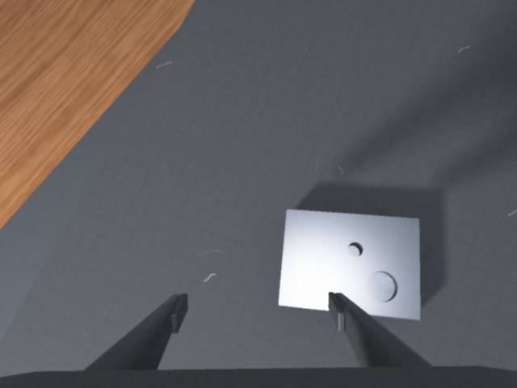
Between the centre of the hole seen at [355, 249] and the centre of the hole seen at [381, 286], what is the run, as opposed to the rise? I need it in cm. ~2cm.
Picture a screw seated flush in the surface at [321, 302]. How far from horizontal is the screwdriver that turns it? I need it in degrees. ~90°.
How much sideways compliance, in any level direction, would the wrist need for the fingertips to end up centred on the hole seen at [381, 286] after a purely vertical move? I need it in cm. ~6cm.
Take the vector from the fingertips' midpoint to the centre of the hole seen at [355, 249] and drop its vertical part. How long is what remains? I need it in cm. ~5cm.
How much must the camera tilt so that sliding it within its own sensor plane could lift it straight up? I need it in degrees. ~73°.
